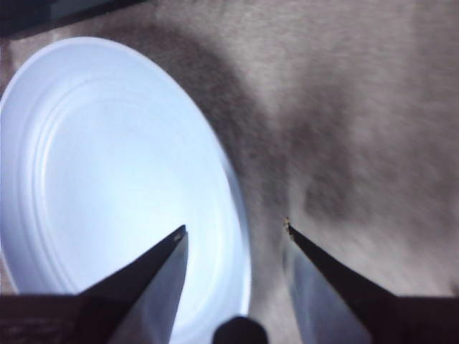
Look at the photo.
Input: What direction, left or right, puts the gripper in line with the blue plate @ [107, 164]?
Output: The blue plate @ [107, 164]? left.
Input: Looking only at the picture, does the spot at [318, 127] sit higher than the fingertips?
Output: Yes.
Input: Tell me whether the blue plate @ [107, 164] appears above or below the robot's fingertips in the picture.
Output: The blue plate @ [107, 164] appears above the robot's fingertips in the picture.
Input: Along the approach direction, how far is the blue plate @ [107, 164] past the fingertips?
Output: 8.5 centimeters.
